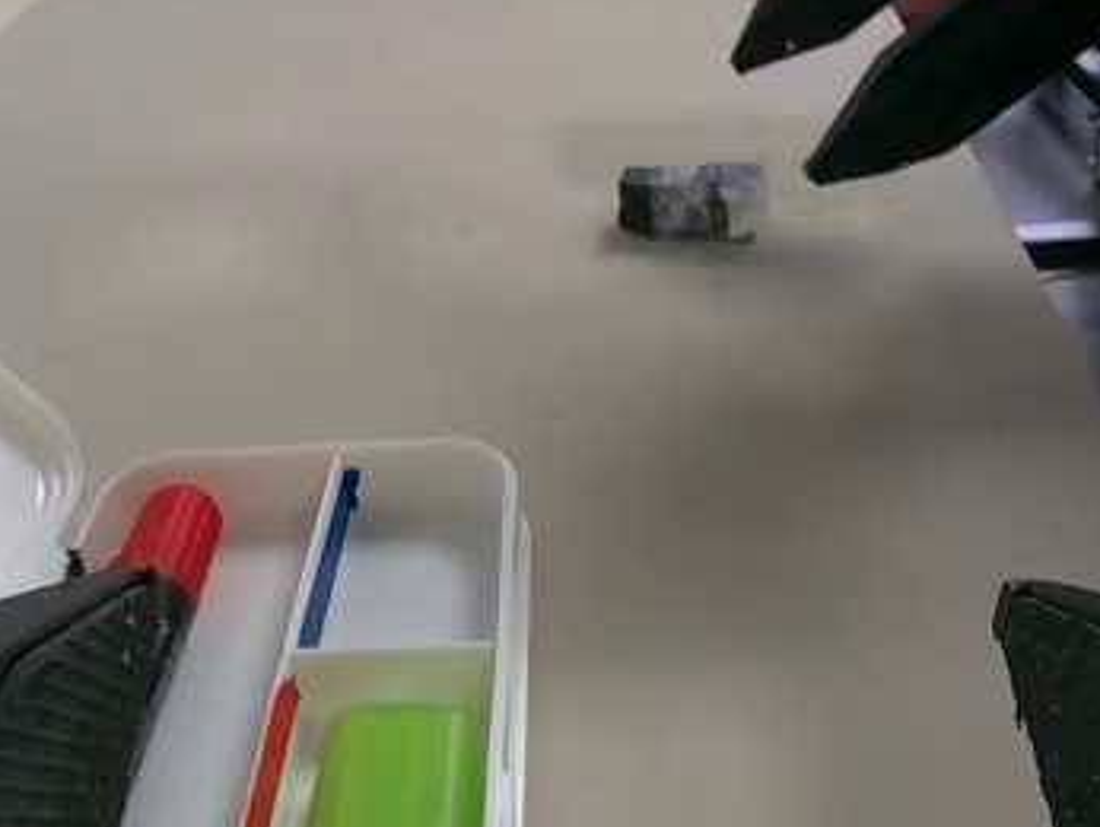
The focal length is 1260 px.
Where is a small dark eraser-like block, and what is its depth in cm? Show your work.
Position in the image: (710, 201)
Opposite edges: (622, 195), (765, 205)
Apparent span = √((765 − 622)² + (205 − 195)²) = 143 px
Physical span ≈ 3.9 cm
Distance from the camera = focal length × physical span / apparent span = 1260 × 3.9 / 143 = 34.4 cm
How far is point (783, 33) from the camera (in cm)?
33.4
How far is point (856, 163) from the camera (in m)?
0.268
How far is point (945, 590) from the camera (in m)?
0.232
